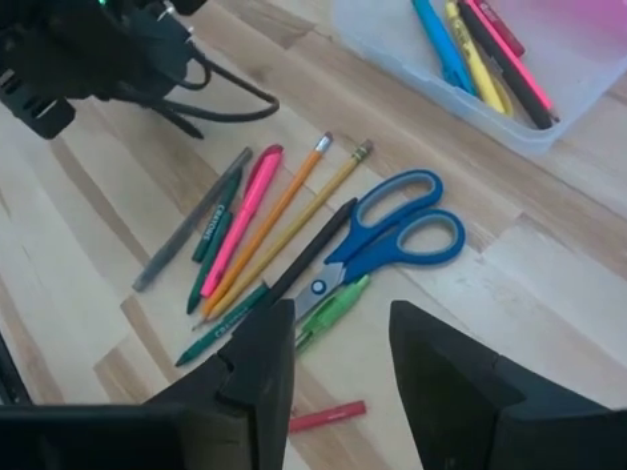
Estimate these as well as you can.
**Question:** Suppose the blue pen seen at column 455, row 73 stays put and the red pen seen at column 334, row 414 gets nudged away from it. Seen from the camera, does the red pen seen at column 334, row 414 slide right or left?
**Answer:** left

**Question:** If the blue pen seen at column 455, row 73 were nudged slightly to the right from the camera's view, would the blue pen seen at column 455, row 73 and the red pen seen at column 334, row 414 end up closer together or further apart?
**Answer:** further apart

